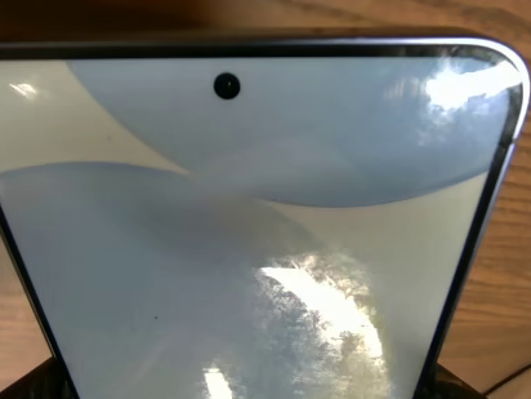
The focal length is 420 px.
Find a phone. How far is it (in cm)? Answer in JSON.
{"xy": [241, 185], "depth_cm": 6.3}
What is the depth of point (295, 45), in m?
0.05
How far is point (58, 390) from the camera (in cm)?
8.2
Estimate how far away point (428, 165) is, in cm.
6.1
